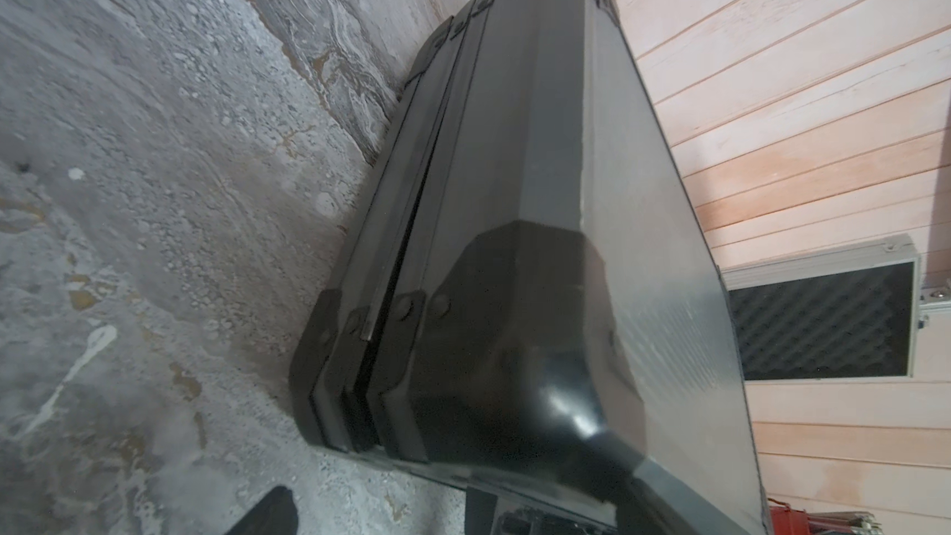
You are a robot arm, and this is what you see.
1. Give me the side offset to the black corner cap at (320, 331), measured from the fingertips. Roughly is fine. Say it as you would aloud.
Left by five centimetres
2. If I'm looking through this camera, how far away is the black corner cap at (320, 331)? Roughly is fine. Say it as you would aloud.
Twelve centimetres
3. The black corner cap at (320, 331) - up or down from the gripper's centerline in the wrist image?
Up
